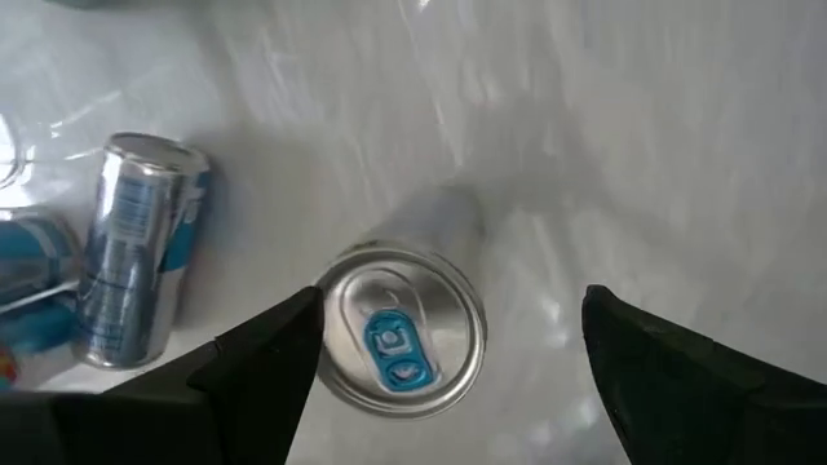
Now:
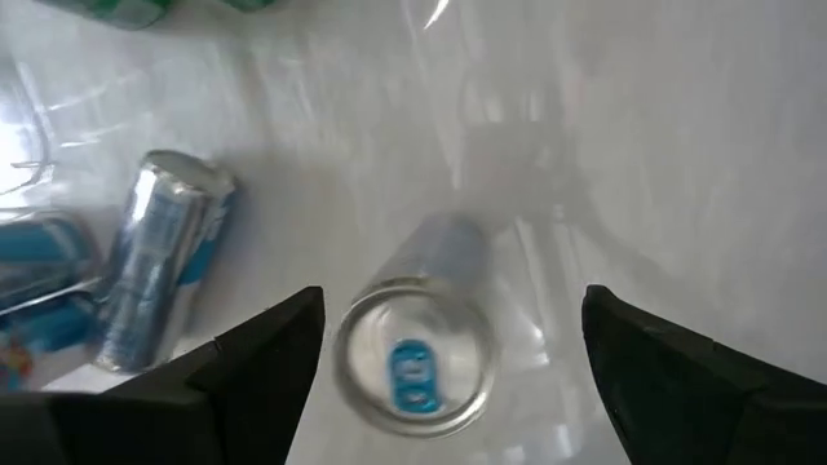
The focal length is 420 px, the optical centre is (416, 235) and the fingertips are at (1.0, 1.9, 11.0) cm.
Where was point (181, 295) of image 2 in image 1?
[166, 283]
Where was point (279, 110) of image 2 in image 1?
[250, 83]
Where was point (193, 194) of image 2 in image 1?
[163, 174]
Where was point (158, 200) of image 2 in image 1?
[126, 184]
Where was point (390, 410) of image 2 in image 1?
[373, 388]
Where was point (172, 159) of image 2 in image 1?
[138, 141]
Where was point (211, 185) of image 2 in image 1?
[182, 164]
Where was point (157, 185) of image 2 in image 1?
[123, 167]
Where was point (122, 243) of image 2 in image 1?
[96, 233]
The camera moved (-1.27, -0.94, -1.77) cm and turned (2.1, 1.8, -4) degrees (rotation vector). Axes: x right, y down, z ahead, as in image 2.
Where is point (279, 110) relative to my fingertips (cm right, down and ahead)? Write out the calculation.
Same point in image 1: (250, 83)
Lens distortion: small
Without the rotation = (250, 83) rotated by (-2.1, -1.8, 4) degrees = (247, 87)
Parallax in x = 247 - 279 = -32 px
Pixels from centre = 247 - 416 = -169 px
Depth = (focal length · move right - pixels from centre · move ahead) / parallax = (420 · (-1.27) - (-169) · (-1.77)) / (-32) = (-533.4 - 299.13) / (-32) = -832.53 / (-32) = 26.0 cm
Right of the camera = (x - centre x) · depth / focal length = (279 - 416) · 26.0 / 420 = -8.5 cm
Down from the camera = (y - centre y) · depth / focal length = (110 - 235) · 26.0 / 420 = -7.7 cm
From the fingertips = (right, down, depth) - fingertips = (-8.5, -7.7, 26.0) - (1.0, 1.9, 11.0) = (-9.5, -9.6, 15.0) cm
Between the fingers? no
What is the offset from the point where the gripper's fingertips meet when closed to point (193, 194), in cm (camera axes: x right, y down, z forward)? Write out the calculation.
Same point in image 1: (163, 174)
Lens distortion: small
Without the rotation = (163, 174) rotated by (-2.1, -1.8, 4) degrees = (151, 170)
Parallax in x = 151 - 193 = -42 px
Pixels from centre = 151 - 416 = -265 px
Depth = (focal length · move right - pixels from centre · move ahead) / parallax = (420 · (-1.27) - (-265) · (-1.77)) / (-42) = (-533.4 - 469.05) / (-42) = -1002.45 / (-42) = 23.9 cm
Right of the camera ≈ -12.9 cm
Down from the camera ≈ -2.4 cm
From the fingertips = (right, down, depth) - fingertips = (-12.9, -2.4, 23.9) - (1.0, 1.9, 11.0) = (-13.9, -4.3, 12.9) cm
Between the fingers? no
